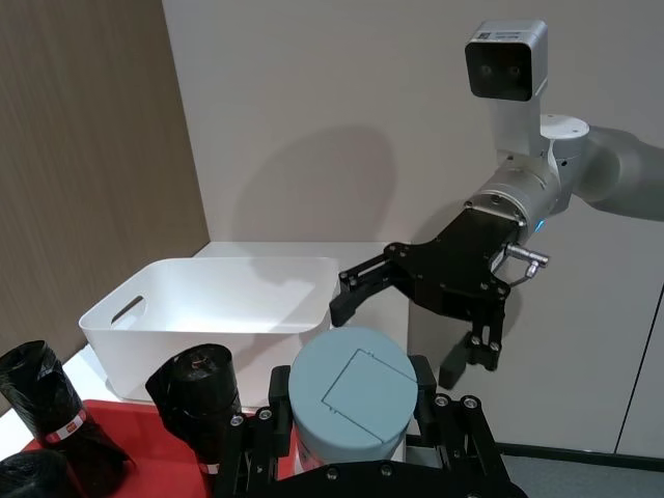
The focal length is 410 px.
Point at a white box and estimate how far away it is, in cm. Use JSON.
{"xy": [259, 306], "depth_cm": 64.4}
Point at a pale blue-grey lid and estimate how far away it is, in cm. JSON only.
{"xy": [351, 384], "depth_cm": 15.8}
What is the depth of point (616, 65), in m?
0.74
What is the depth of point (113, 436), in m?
0.41
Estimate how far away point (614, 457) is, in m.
1.11
